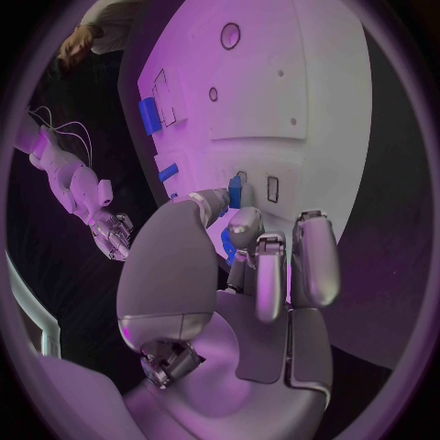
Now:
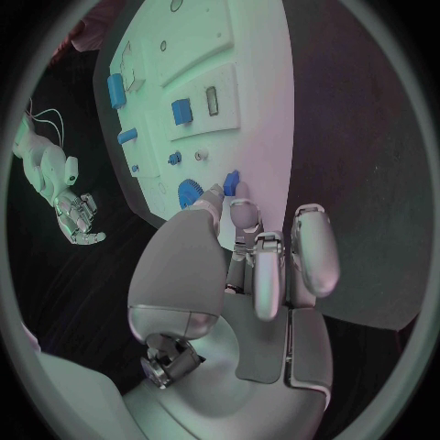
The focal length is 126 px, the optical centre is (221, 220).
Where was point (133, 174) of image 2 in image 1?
[169, 195]
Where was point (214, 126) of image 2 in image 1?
[270, 210]
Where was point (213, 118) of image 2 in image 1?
[270, 203]
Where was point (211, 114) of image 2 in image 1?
[269, 199]
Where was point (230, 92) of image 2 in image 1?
[293, 191]
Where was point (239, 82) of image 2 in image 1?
[303, 183]
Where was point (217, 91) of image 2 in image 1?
[280, 184]
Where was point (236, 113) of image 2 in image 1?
[294, 210]
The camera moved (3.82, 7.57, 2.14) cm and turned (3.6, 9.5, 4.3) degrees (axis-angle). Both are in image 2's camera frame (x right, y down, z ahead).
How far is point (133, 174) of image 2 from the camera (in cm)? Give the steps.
Match in image 1: (169, 195)
Lens distortion: too large to triangulate
Estimated depth ≈ 28.1 cm
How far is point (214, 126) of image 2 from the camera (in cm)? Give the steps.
Match in image 1: (270, 210)
Lens distortion: too large to triangulate
Estimated depth ≈ 11.8 cm
